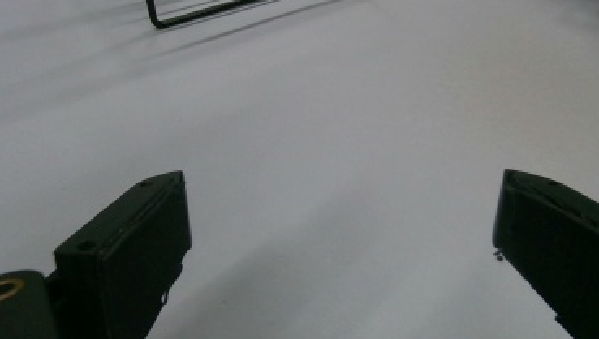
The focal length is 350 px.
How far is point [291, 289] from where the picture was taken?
~137 mm
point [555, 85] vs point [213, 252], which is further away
point [555, 85]
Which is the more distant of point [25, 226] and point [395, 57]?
point [395, 57]
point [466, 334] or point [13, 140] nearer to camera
point [466, 334]
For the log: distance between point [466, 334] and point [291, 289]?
~71 mm
